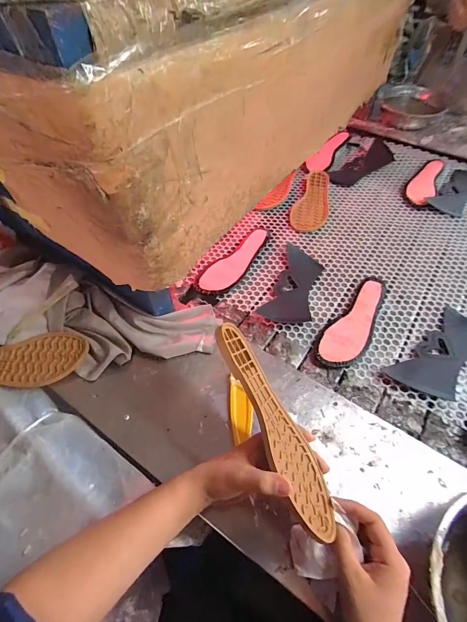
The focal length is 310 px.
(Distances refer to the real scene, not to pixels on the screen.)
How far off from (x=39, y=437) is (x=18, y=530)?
0.341 feet

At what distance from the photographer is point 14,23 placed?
0.232 metres

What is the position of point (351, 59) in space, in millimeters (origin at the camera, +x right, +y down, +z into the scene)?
(215, -461, 565)

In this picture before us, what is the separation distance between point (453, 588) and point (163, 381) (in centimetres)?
41.3

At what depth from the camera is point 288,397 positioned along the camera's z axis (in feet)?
1.492

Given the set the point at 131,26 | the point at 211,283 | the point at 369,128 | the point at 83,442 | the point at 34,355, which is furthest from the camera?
the point at 369,128

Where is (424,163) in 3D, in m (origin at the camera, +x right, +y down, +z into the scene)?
(0.534, -0.414, 0.863)

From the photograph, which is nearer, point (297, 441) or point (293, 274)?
point (297, 441)

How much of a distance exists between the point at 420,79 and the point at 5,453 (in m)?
1.432

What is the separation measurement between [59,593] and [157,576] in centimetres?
42.5

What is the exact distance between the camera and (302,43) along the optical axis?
42.5 centimetres

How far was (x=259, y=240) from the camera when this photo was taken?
68.5 cm

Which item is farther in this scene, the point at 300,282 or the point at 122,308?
the point at 300,282

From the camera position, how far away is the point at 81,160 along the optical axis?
0.957ft

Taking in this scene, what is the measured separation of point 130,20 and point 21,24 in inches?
3.17

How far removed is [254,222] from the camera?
0.737 m

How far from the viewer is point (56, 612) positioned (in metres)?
0.278

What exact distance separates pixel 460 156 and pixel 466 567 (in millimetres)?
953

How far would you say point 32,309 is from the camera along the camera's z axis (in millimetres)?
502

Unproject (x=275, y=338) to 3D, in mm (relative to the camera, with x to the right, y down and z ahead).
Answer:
(74, 49, 549)

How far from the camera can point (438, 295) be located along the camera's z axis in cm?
59.8

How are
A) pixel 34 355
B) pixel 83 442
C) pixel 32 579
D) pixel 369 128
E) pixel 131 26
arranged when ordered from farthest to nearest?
pixel 369 128 → pixel 34 355 → pixel 83 442 → pixel 32 579 → pixel 131 26

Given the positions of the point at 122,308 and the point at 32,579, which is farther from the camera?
the point at 122,308
